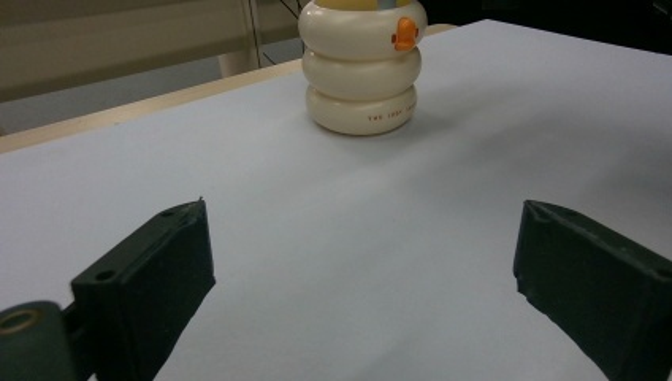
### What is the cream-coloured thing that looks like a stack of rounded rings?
It looks like a rounded, ringed container, perhaps a cup or pot, with a small orange beak-like decoration.

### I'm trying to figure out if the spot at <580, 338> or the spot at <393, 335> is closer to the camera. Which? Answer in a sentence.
Weighing the spot at <580, 338> against the spot at <393, 335> for camera distance, the nearer is the spot at <580, 338>.

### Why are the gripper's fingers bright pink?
They aren't pink; the gripper's fingers are a very dark green or black.

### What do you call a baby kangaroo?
A joey

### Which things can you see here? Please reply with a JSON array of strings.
["cream ringed container", "white tabletop", "two dark gripper fingers"]

